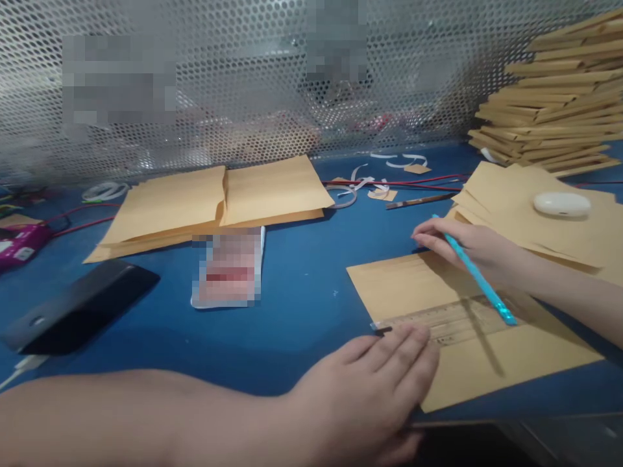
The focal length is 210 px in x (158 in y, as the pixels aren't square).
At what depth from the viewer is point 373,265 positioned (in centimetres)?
27.4

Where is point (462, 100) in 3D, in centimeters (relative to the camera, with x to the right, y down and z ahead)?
(38.5, -45.1, 51.2)

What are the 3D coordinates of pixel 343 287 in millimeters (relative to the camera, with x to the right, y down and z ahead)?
(40, 90, 265)

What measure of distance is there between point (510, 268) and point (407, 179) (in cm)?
30.0

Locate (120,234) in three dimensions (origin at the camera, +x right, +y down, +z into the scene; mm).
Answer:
(-338, 1, 386)

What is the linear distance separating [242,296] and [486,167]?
0.485 m

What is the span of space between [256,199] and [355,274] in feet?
0.913

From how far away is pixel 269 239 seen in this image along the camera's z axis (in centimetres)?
35.1

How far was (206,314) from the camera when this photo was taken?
0.269 meters

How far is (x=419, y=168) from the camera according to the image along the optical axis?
0.446 meters

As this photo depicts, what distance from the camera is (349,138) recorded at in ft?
1.772

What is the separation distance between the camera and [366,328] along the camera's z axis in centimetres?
22.6

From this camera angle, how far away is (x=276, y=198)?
41.3cm

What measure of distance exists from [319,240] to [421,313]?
18.1 centimetres

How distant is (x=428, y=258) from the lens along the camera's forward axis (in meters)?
0.272

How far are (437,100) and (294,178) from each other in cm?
46.0

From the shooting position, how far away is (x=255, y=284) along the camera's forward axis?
28.0 centimetres

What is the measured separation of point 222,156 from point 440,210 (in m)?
0.548
